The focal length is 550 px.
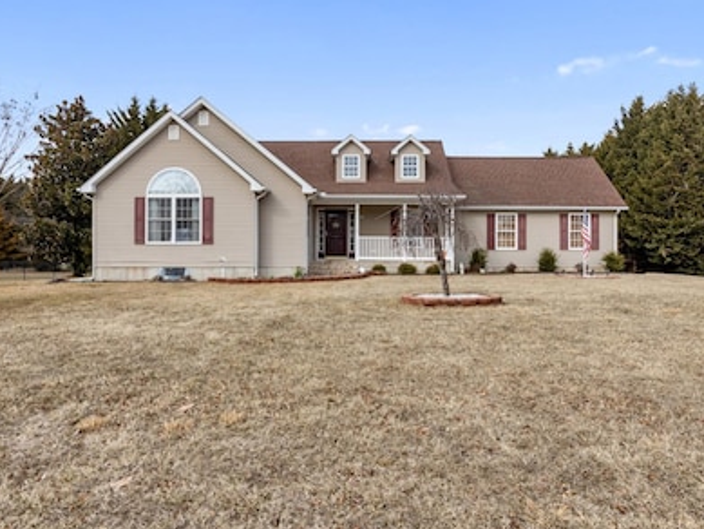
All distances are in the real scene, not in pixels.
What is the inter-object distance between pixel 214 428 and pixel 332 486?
1.41m

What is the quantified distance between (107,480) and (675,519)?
3529 mm

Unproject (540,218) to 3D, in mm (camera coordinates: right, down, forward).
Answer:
(7743, -1902, 22373)

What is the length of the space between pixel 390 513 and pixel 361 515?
0.17m

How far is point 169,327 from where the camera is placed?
341 inches

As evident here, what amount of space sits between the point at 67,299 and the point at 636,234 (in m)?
24.0

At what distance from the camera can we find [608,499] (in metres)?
3.33

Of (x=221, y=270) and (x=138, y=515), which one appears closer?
(x=138, y=515)

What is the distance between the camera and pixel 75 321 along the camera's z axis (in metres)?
9.42

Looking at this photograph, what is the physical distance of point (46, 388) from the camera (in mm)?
5506

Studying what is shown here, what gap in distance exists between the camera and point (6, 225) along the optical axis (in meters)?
30.5

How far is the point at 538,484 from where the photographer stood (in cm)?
353

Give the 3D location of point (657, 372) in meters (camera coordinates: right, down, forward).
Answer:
(3.33, 1.17, 5.91)

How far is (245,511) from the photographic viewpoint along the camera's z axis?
10.7ft

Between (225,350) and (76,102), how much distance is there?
80.9ft

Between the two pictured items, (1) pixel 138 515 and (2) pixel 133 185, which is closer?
(1) pixel 138 515

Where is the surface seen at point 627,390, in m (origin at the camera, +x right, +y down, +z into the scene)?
(2.70, 1.23, 5.33)

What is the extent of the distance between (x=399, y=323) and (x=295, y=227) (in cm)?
1114

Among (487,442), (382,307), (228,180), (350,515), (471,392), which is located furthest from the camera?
(228,180)

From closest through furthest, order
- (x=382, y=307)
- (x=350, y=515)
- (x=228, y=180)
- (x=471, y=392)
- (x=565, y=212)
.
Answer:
1. (x=350, y=515)
2. (x=471, y=392)
3. (x=382, y=307)
4. (x=228, y=180)
5. (x=565, y=212)

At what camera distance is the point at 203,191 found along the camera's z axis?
18258 millimetres

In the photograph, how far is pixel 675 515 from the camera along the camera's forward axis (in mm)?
3128
